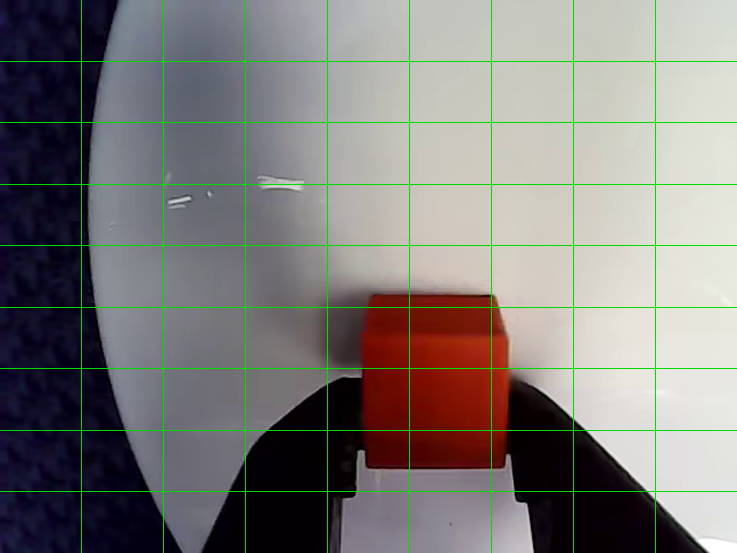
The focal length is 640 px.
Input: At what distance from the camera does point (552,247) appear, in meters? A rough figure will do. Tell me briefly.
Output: Point (552,247) has a depth from the camera of 0.10 m.
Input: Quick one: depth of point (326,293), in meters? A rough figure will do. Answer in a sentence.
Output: Seen from the camera, point (326,293) lies at a depth of 0.11 m.
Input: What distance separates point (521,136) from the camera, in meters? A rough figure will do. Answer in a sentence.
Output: As far as I can tell, point (521,136) is 0.09 m from the camera.
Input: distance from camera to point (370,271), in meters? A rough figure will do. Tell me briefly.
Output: Point (370,271) is at a depth of 0.10 m.
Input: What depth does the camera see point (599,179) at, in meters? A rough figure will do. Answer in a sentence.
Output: From the viewpoint of this photo, point (599,179) is 0.09 m away.
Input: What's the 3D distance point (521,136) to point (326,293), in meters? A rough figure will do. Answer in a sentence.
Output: Measured point to point, point (521,136) and point (326,293) are 0.04 m apart.
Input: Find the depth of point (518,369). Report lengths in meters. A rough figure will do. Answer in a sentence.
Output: In this image, the depth of point (518,369) is roughly 0.10 m.
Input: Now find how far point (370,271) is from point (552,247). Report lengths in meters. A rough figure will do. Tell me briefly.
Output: Straight-line distance, point (552,247) to point (370,271): 0.03 m.
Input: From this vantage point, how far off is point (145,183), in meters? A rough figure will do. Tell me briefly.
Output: The distance between the lens and point (145,183) is 0.11 m.
